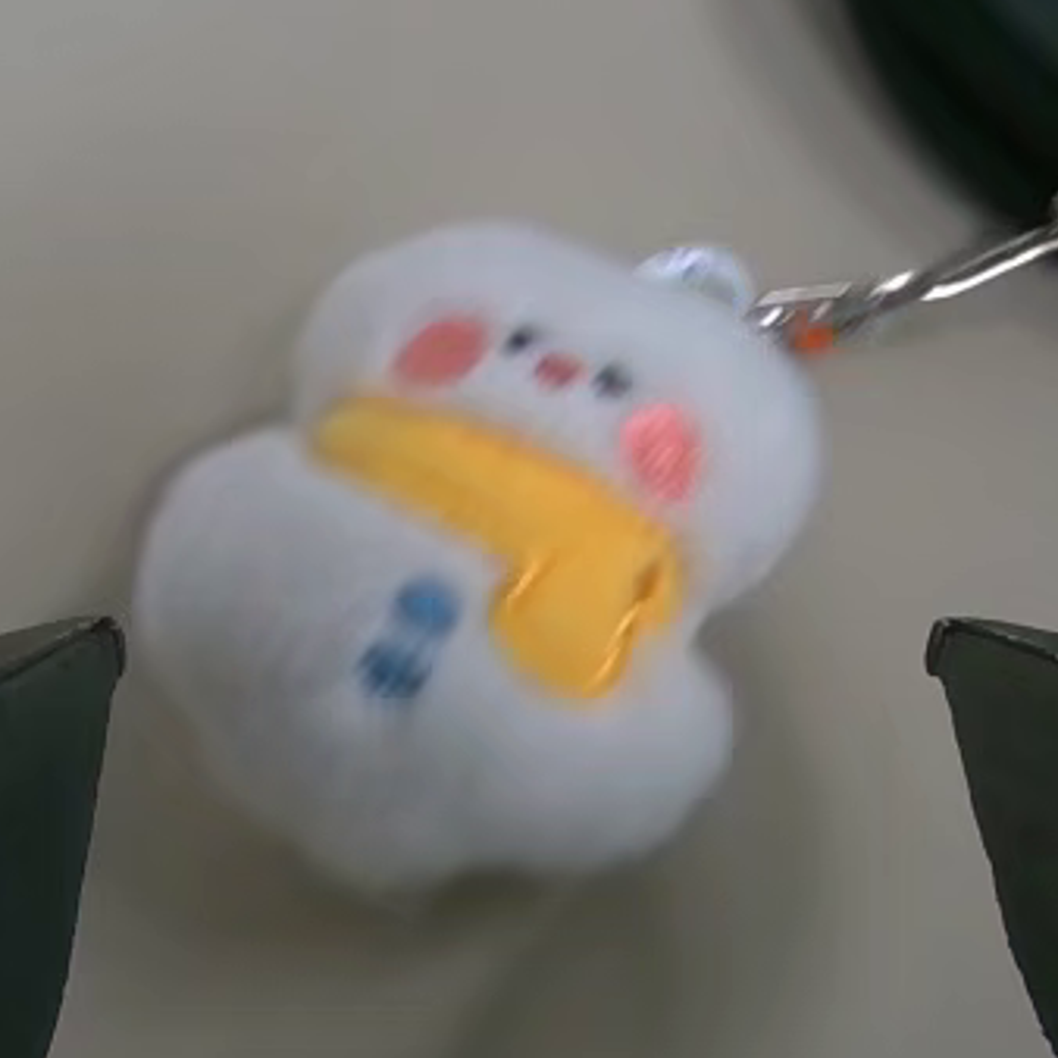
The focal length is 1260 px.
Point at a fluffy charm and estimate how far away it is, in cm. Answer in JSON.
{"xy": [427, 596], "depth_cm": 10.8}
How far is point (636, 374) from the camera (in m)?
0.12
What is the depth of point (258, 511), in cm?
11.5
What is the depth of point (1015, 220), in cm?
17.2
